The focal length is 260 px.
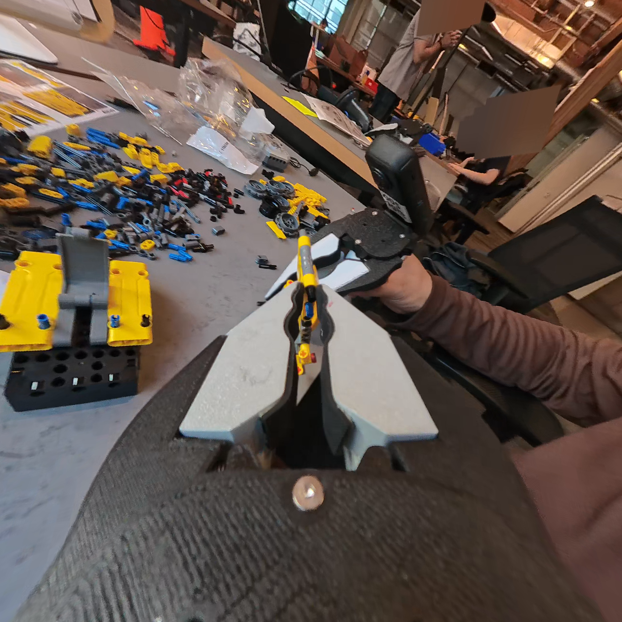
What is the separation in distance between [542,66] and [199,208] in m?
7.755

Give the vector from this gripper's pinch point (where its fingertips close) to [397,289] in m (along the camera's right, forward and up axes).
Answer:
(0.097, 0.139, 0.009)

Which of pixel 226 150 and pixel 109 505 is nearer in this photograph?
pixel 109 505

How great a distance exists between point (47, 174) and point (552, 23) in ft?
25.949

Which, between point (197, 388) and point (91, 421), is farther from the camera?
point (91, 421)

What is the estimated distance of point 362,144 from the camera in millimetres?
710

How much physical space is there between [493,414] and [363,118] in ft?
2.908

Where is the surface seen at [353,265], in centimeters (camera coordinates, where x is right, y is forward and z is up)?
(4.2, 25.9, 4.5)

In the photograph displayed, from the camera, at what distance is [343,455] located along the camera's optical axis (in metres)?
0.218

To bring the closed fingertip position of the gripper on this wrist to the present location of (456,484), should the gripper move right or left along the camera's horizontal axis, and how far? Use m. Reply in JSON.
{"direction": "right", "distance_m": 0.031}

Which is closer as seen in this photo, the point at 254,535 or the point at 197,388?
the point at 254,535

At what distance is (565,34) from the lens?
4544 millimetres

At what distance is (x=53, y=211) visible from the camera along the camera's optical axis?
0.235 m

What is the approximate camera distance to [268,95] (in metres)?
0.662

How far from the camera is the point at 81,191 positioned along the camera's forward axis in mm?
263

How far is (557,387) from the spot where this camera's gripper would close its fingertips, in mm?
411

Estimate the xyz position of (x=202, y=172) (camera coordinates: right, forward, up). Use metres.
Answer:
(-0.169, 0.405, 0.215)

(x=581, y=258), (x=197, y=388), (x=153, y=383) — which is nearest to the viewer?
(x=197, y=388)

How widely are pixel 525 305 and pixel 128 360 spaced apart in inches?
45.26

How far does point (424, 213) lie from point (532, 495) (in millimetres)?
279

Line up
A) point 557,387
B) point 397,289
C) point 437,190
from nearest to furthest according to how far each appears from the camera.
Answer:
point 397,289 < point 557,387 < point 437,190

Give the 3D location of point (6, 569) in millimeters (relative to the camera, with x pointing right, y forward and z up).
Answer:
(-132, 114, -112)

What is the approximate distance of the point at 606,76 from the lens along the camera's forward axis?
94.48 inches

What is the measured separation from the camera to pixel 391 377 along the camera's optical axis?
7.9 cm

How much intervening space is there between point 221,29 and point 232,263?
2644 millimetres

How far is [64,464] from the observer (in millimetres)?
141

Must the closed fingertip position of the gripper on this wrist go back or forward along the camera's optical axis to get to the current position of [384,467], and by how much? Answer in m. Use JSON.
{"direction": "back", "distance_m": 0.095}
